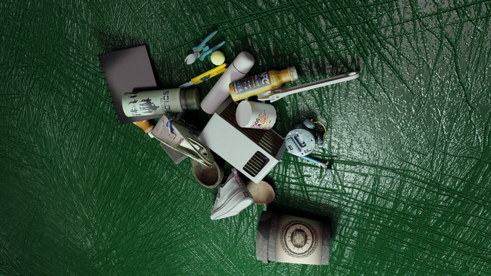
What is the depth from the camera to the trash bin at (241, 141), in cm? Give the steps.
Edge pixels: (211, 116), (275, 165)
Physical size parallel to the image plane ≈ 24.2 cm
Apparent size = √((275 − 211)² + (165 − 116)²) = 81 px
Focal length ≈ 350 px
Distance from the camera = focal length × physical size / apparent size = 350 × 24.2 / 81 = 104.6 cm
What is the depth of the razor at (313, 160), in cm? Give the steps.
Edge pixels: (297, 155), (328, 173)
Physical size parallel to the image plane ≈ 10.9 cm
Apparent size = √((328 − 297)² + (173 − 155)²) = 36 px
Distance from the camera = focal length × physical size / apparent size = 350 × 10.9 / 36 = 106.0 cm
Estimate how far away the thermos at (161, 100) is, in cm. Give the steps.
Edge pixels: (121, 105), (200, 98)
Physical size parallel to the image plane ≈ 24.4 cm
Apparent size = √((200 − 121)² + (105 − 98)²) = 79 px
Distance from the camera = focal length × physical size / apparent size = 350 × 24.4 / 79 = 108.1 cm
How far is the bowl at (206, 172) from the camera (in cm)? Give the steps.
Edge pixels: (213, 152), (213, 188)
Physical size parallel to the image plane ≈ 12.1 cm
Apparent size = 188 − 152 = 36 px
Distance from the camera = focal length × physical size / apparent size = 350 × 12.1 / 36 = 117.6 cm
